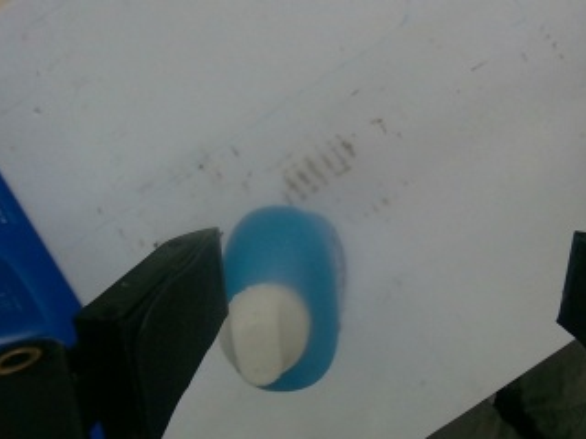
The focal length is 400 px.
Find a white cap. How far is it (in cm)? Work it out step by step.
Pixel: (266, 324)
Edge pixels: (229, 360), (301, 300)
Size in pixels = sqrt((301 - 229)^2 + (360 - 300)^2) = 94 px
Real size: about 3.3 cm
Depth = focal length * real size / size in pixels = 400 * 3.3 / 94 = 14.0 cm
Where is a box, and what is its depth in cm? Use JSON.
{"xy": [21, 304], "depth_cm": 27.7}
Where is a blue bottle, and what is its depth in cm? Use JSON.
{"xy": [282, 251], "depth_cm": 16.8}
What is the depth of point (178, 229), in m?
0.334
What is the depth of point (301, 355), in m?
0.148
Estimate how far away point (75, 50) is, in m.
0.337
